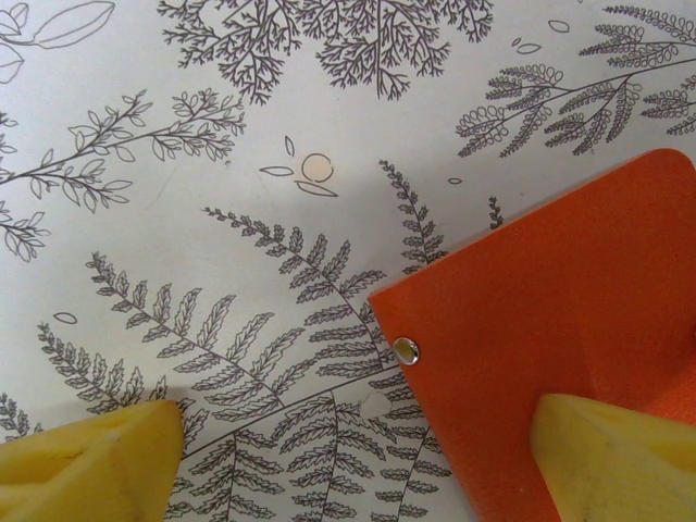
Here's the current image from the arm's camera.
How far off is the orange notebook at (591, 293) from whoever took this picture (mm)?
93 millimetres
